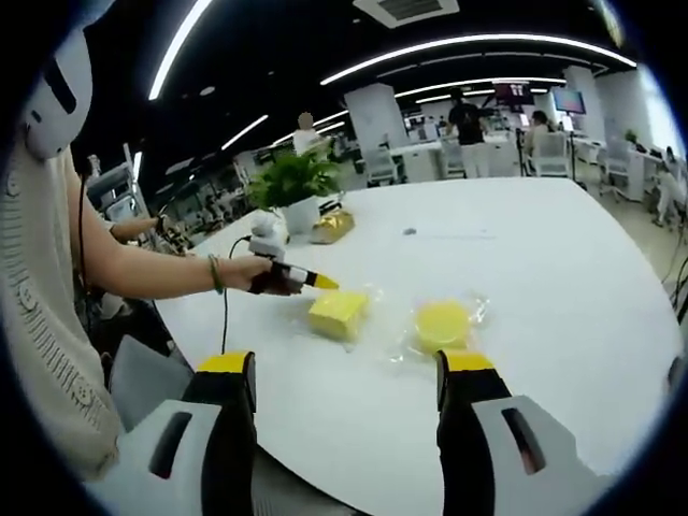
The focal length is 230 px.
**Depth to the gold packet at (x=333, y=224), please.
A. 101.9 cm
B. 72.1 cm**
B. 72.1 cm

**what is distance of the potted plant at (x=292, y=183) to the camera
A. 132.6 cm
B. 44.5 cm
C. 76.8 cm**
C. 76.8 cm

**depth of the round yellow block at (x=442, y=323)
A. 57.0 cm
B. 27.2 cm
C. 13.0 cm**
B. 27.2 cm

